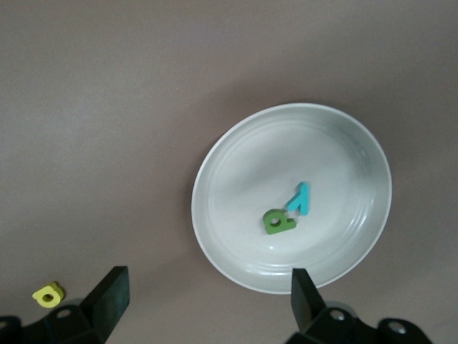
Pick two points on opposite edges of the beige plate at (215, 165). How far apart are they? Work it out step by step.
Actual size ≈ 19.7 cm
Edge pixels: (192, 218), (391, 177)
Size in pixels = sqrt((391 - 192)^2 + (218 - 177)^2) = 203 px
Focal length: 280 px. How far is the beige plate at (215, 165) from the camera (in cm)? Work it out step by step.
Depth = focal length * actual size / size in pixels = 280 * 19.7 / 203 = 27.2 cm
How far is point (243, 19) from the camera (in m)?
0.245
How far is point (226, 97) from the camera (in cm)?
26.2
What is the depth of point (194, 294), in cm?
31.8
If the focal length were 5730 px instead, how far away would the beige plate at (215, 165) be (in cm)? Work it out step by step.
Depth = focal length * actual size / size in pixels = 5730 * 19.7 / 203 = 556.1 cm
